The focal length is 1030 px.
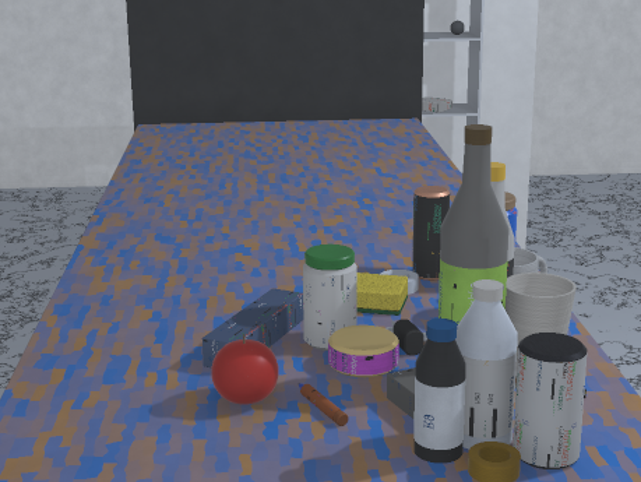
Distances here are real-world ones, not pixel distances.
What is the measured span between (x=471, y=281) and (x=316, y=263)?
0.693ft

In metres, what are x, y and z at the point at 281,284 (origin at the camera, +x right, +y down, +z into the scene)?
(-0.058, 0.064, 1.529)

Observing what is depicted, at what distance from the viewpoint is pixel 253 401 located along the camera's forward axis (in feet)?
3.757

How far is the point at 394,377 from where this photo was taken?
1.154m

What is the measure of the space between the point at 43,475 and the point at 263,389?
249 mm

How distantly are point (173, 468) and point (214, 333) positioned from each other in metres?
0.254

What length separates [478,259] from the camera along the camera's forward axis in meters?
1.136

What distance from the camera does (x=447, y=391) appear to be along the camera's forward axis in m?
1.013

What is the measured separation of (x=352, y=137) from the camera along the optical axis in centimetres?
248.5

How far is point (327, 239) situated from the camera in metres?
1.731

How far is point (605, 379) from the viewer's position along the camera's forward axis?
1.216 metres

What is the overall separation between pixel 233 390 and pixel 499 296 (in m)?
0.310

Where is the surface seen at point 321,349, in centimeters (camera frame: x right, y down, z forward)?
(0.2, 13.7, 130.1)

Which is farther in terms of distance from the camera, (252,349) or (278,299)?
(278,299)

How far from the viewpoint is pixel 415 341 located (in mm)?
1277

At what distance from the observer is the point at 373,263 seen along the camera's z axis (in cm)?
161.4

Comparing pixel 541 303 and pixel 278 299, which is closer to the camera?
pixel 541 303

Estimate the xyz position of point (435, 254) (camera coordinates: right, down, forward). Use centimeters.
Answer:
(16.9, 2.1, 152.2)

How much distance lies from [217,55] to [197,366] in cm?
149.9

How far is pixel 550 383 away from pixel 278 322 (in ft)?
1.423
